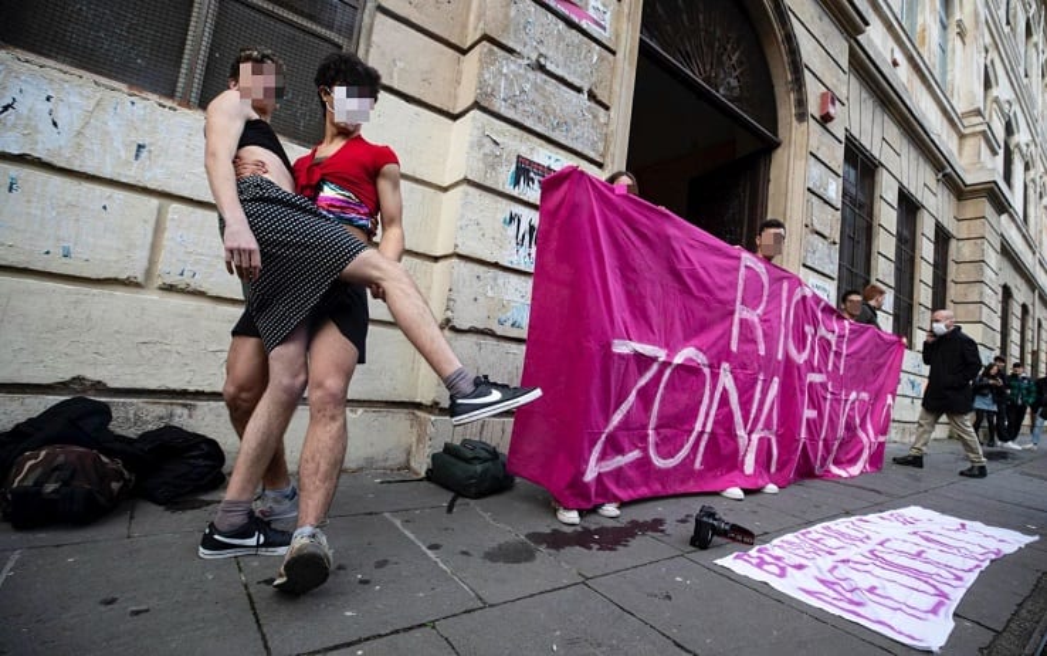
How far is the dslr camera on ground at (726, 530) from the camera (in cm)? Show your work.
Opposite edges: (690, 537), (756, 537)
True size: about 31.7 cm
Size in pixels = 756 - 690 = 66 px
Focal length: about 470 px
Distance from the camera = focal length * true size / size in pixels = 470 * 31.7 / 66 = 225.7 cm
